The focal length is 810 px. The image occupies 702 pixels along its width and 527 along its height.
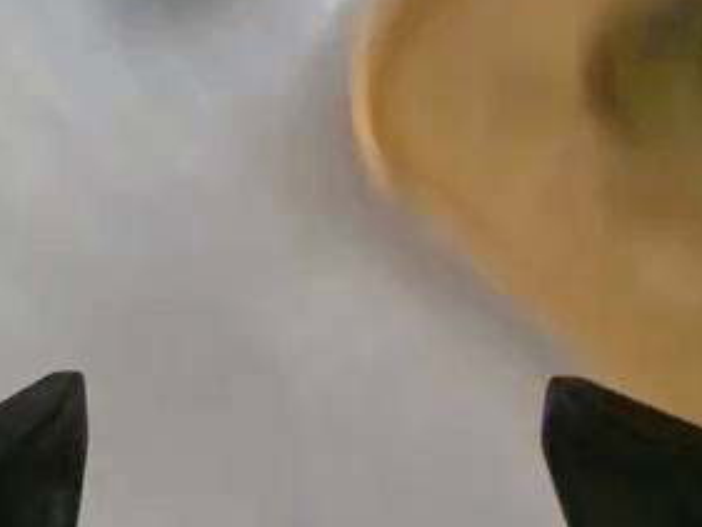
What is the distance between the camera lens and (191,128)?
9.35 inches

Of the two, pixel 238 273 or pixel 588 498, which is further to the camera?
pixel 238 273

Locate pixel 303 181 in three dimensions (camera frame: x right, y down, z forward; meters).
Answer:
(-0.015, -0.025, 0.245)

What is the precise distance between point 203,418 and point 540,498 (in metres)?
0.112

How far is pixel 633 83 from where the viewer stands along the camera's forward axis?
0.739ft

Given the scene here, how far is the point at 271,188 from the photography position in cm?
24.4

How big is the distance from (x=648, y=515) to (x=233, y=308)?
0.570 ft

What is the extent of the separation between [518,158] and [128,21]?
12.1 cm

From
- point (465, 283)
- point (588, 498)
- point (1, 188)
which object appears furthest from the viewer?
point (465, 283)

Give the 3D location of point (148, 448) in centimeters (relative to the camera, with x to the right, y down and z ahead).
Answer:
(-6.5, 5.9, 25.1)

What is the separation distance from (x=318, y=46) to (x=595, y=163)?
0.290ft

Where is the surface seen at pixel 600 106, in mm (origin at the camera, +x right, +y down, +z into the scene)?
(71, -45, 247)

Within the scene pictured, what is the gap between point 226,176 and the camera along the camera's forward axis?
9.50 inches

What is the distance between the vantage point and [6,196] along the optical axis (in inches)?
9.15

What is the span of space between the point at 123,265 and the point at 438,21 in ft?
0.380

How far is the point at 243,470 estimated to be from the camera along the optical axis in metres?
0.256

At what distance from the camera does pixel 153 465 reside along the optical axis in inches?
9.93

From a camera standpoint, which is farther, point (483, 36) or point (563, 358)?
point (563, 358)

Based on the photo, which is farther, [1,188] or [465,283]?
[465,283]

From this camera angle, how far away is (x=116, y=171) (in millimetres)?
236

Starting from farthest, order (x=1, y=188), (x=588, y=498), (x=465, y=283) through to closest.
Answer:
(x=465, y=283), (x=1, y=188), (x=588, y=498)

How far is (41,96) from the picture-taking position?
0.753 feet

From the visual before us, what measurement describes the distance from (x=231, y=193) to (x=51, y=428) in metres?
0.161
